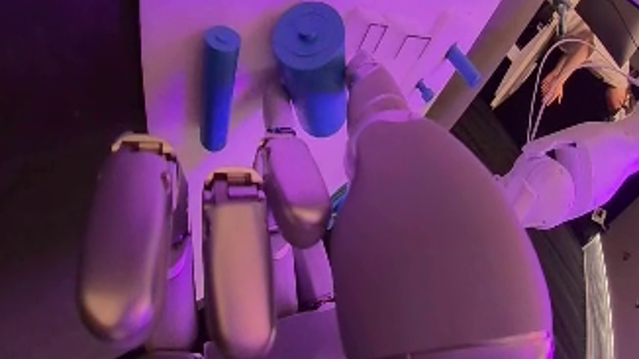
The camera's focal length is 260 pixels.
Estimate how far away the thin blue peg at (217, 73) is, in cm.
9.9
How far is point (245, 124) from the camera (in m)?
0.148
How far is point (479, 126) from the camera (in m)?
2.287
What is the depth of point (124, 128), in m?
0.095
